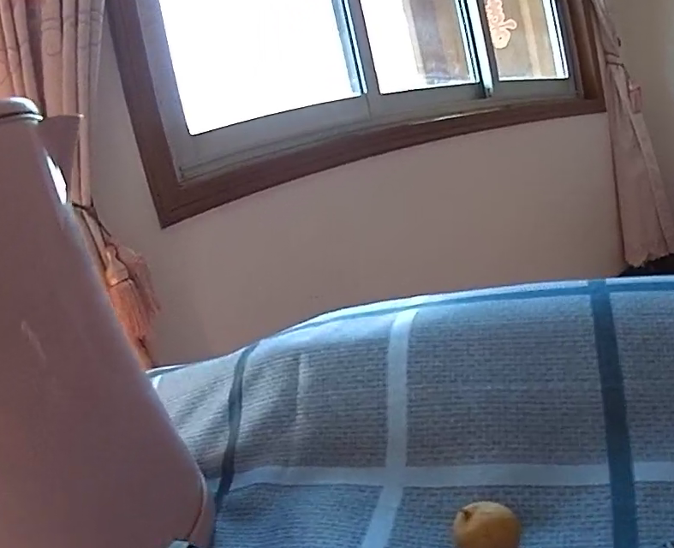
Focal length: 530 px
Depth to the surface at [550, 363], please. Answer in centimeters. Leave out the unit.
Answer: 23.0
Of the two, the surface at [612, 99] and the surface at [266, 234], which one is farther back?
Answer: surface at [612, 99]
How much distance separates the camera from the surface at [291, 462]? Answer in centimeters. Leave out the unit.
Answer: 26.0
